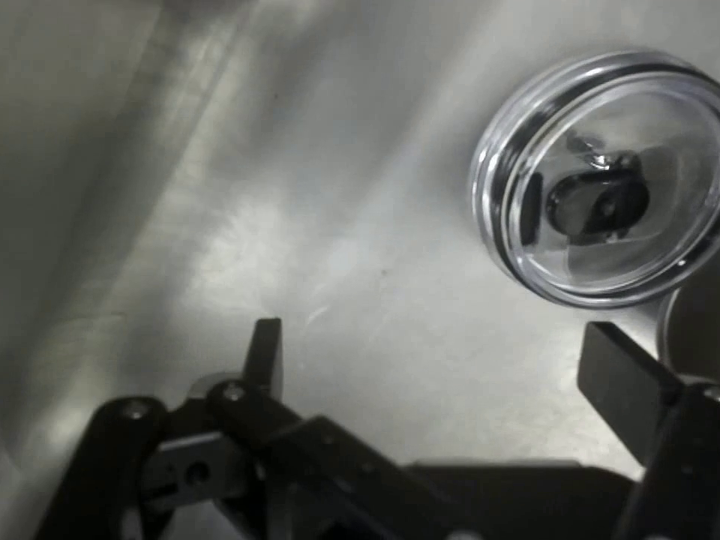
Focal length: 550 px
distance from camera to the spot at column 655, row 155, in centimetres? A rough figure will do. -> about 18 centimetres
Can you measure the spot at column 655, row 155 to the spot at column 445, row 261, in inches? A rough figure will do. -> about 3 inches
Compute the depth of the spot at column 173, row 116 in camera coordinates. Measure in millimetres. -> about 177 millimetres
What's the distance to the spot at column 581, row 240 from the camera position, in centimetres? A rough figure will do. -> about 19 centimetres
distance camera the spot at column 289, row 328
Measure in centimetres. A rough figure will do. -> about 22 centimetres
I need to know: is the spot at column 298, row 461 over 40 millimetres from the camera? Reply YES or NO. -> YES
